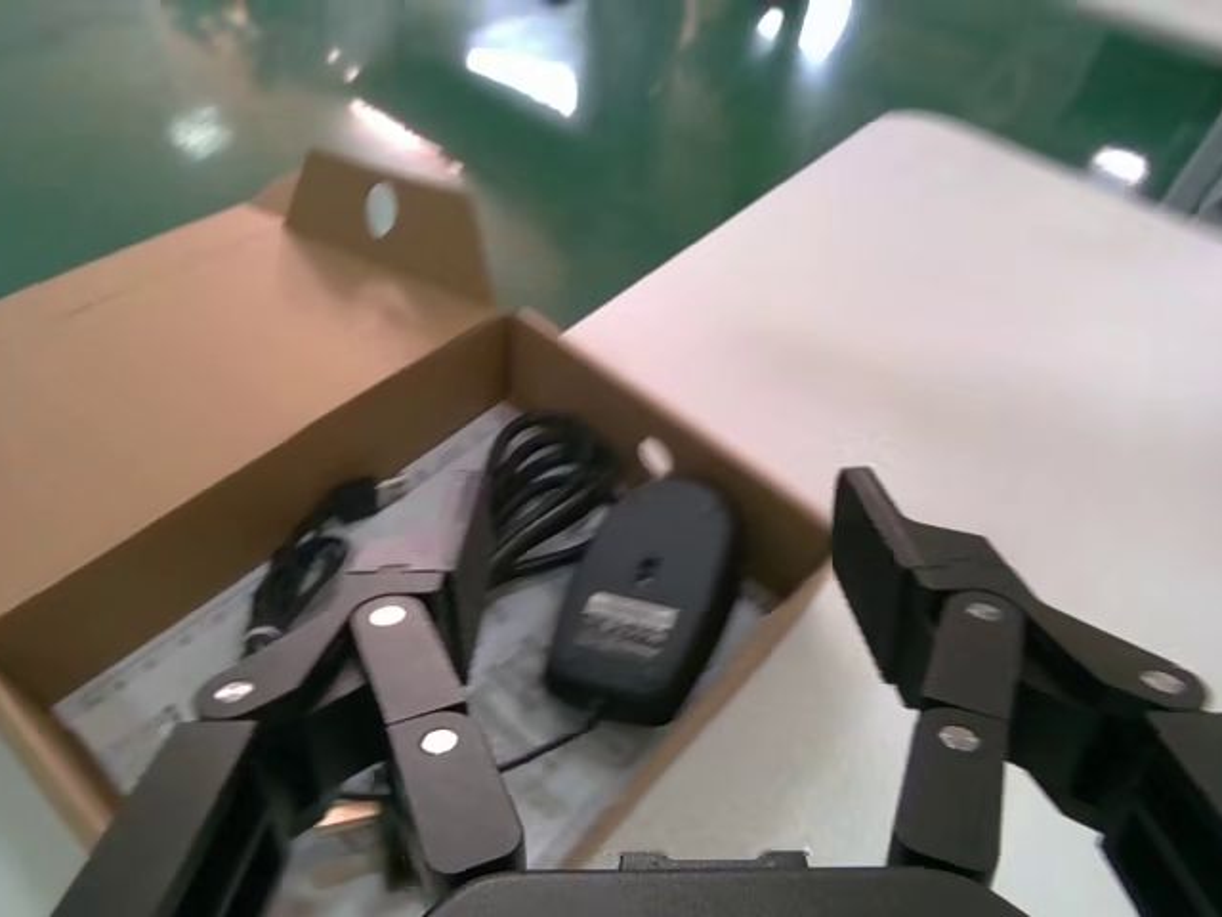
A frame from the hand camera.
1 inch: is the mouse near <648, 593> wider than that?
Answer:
Yes
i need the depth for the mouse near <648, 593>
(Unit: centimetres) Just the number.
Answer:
30.2
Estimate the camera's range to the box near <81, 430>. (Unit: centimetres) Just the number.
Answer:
31.5
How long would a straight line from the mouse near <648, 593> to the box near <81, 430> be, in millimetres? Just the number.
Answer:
224
